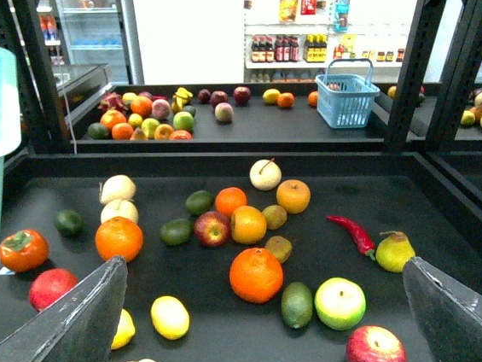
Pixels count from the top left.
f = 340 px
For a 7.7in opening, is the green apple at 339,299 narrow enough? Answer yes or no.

Yes

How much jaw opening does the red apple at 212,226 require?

Approx. 3.2in

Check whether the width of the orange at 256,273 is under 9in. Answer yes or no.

Yes

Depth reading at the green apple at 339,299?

Approx. 22.2in

